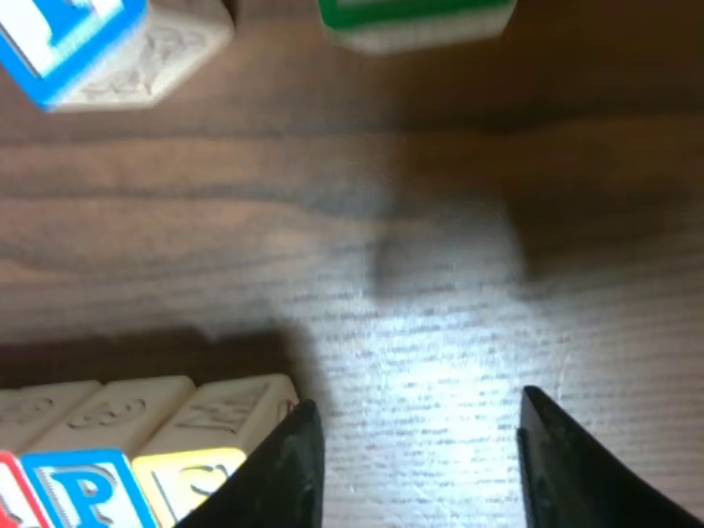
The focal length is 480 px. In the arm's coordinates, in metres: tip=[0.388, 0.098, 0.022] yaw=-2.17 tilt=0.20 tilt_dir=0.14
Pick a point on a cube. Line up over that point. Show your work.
Cube: pixel (201, 446)
Spot straight below the gripper: (423, 361)
Offset right in the image ≈ -0.047 m
Offset up in the image ≈ -0.011 m
Image right, in the arm's axes = (cos(yaw), sin(yaw)) = (cos(-2.17), sin(-2.17)) = (-0.564, -0.826)
Image up, in the arm's axes = (-sin(yaw), cos(yaw)) = (0.826, -0.564)
Move = offset right * image right + offset up * image up = -0.047 * (-0.564, -0.826) + (-0.011) * (0.826, -0.564) = (0.017, 0.045) m
New position = tip + move = (0.388, 0.098) + (0.017, 0.045) = (0.405, 0.143) m
Length of the move = sqrt(0.017^2 + 0.045^2) = 0.048 m
Lined up to begin with (within 0.02 m)? 0.048 >= 0.02, so no
